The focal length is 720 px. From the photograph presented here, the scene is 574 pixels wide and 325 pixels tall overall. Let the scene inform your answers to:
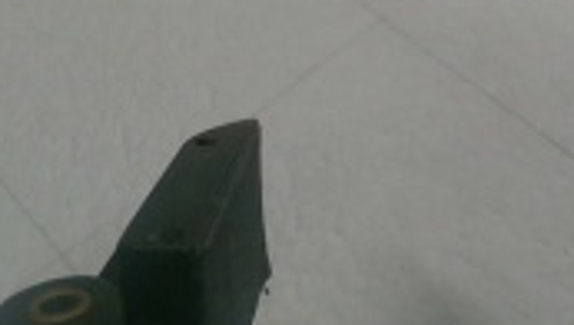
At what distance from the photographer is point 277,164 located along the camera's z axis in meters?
0.161

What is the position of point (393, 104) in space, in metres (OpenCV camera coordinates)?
(0.025, -0.014, 0.167)

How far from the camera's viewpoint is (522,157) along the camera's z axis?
15.7 cm

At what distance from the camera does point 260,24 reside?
0.600 ft

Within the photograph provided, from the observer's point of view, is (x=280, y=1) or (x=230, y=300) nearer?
(x=230, y=300)

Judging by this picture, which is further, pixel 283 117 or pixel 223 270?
pixel 283 117

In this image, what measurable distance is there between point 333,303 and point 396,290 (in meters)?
0.013

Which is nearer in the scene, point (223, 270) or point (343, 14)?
point (223, 270)

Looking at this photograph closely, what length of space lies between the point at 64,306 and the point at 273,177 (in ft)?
0.301

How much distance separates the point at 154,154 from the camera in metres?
0.165

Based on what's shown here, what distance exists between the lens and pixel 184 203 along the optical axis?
0.080 meters

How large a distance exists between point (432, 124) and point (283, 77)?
37 millimetres

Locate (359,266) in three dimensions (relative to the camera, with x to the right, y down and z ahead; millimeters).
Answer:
(15, 21, 146)

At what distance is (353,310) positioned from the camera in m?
0.142

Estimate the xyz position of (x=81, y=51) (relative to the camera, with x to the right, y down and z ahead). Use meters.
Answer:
(-0.050, -0.028, 0.183)

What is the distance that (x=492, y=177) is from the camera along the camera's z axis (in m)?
0.155

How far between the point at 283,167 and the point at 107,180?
3.8 cm

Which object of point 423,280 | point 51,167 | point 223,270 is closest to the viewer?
point 223,270

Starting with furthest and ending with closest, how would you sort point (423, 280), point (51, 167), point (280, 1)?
point (280, 1) > point (51, 167) > point (423, 280)

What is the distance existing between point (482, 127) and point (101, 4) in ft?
0.336

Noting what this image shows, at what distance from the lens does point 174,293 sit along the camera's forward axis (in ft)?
0.237

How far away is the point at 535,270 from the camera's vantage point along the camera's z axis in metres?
0.142
